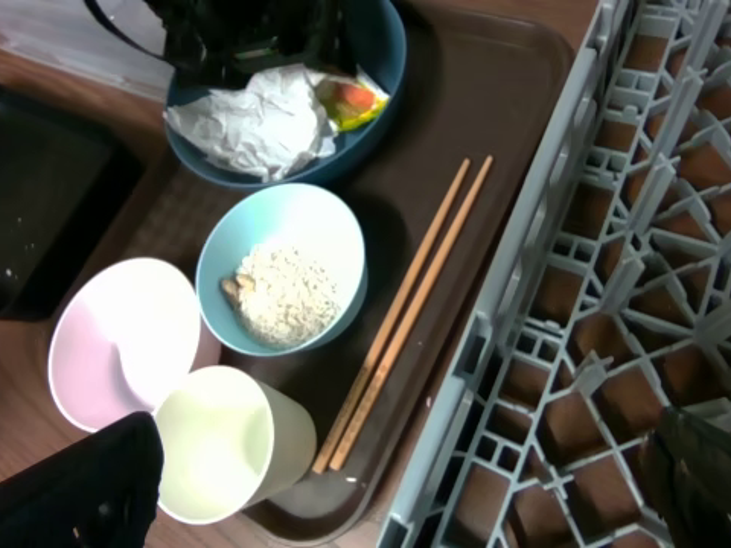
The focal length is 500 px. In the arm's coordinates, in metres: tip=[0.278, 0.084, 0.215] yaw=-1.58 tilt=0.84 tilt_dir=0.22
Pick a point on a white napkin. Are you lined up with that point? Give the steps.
White napkin: at (259, 128)
Where the gripper would land if it went straight down: (486, 465)
Offset right in the picture ≈ -0.163 m
Offset up in the picture ≈ 0.248 m
Picture right, in the arm's axes = (cos(yaw), sin(yaw)) = (cos(-1.58), sin(-1.58)) = (-0.009, -1.000)
Picture up, in the arm's axes = (-sin(yaw), cos(yaw)) = (1.000, -0.009)
Move = offset right × picture right + offset up × picture up = -0.163 × (-0.009, -1.000) + 0.248 × (1.000, -0.009) = (0.249, 0.161) m
Goal = tip + move = (0.278, 0.084) + (0.249, 0.161) = (0.527, 0.245) m
Distance to move = √(0.249² + 0.161²) = 0.297 m
Lined up (within 0.02 m)? 0.297 ≥ 0.02, so no
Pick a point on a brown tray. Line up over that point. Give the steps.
Brown tray: at (486, 61)
Where the gripper would land if it went straight down: (486, 465)
Offset right in the picture ≈ 0.016 m
Offset up in the picture ≈ 0.302 m
Picture right, in the arm's axes = (cos(yaw), sin(yaw)) = (cos(-1.58), sin(-1.58)) = (-0.009, -1.000)
Picture up, in the arm's axes = (-sin(yaw), cos(yaw)) = (1.000, -0.009)
Move = offset right × picture right + offset up × picture up = 0.016 × (-0.009, -1.000) + 0.302 × (1.000, -0.009) = (0.302, -0.019) m
Goal = tip + move = (0.278, 0.084) + (0.302, -0.019) = (0.580, 0.065) m
Distance to move = √(0.302² + (-0.019)²) = 0.303 m
Lined up before the move (within 0.02 m)? 0.303 ≥ 0.02, so no
